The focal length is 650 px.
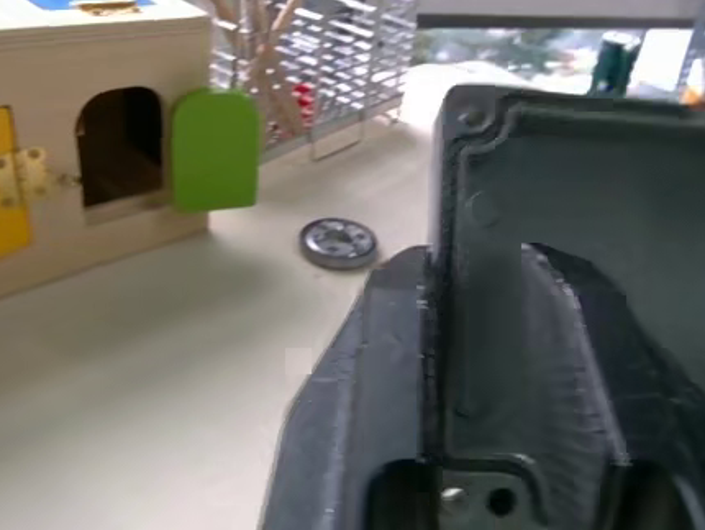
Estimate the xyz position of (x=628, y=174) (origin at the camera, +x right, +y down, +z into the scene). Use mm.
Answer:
(48, -16, 107)

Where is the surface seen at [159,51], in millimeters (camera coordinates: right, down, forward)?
(-96, -107, 324)

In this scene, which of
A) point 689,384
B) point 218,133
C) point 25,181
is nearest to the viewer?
point 689,384

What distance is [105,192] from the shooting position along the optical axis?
1.170ft

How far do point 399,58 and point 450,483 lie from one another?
49.0 centimetres

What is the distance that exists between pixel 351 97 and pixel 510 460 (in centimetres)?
45.2

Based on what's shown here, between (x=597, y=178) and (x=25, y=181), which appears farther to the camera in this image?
(x=25, y=181)

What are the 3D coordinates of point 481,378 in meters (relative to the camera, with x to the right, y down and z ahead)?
(0.020, 0.017, 0.099)

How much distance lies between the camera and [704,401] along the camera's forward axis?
6.5 centimetres

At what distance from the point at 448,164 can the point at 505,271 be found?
0.02 m

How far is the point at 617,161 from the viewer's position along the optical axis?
0.11 m

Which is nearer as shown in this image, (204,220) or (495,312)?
(495,312)

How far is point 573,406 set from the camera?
6.6 centimetres

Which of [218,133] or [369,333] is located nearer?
[369,333]

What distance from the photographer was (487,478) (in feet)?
0.31

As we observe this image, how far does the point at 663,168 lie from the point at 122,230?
30.9cm

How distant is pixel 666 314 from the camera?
107 millimetres

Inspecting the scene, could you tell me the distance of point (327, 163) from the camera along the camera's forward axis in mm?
495

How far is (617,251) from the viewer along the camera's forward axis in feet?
0.35

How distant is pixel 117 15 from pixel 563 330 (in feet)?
1.00

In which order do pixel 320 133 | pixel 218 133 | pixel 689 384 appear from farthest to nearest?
pixel 320 133, pixel 218 133, pixel 689 384

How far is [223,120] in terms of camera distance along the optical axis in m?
0.35
